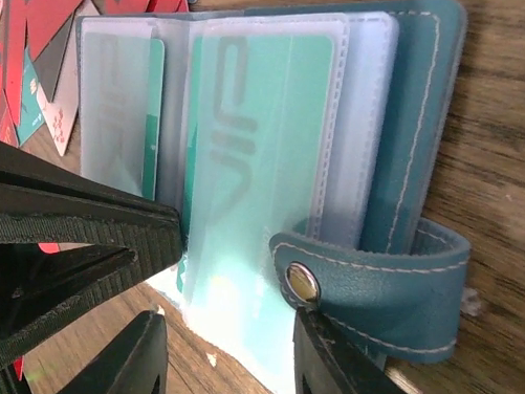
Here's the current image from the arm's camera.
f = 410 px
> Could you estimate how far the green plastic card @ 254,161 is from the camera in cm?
about 10 cm
